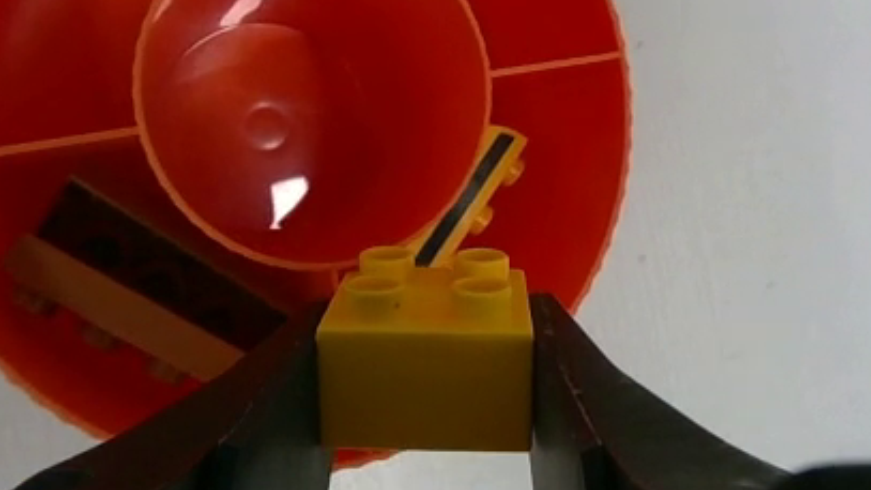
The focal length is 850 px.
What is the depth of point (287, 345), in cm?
12.0
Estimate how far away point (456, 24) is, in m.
0.159
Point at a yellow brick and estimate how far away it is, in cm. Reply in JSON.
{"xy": [426, 347], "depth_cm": 12.2}
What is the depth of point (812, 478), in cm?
3.5
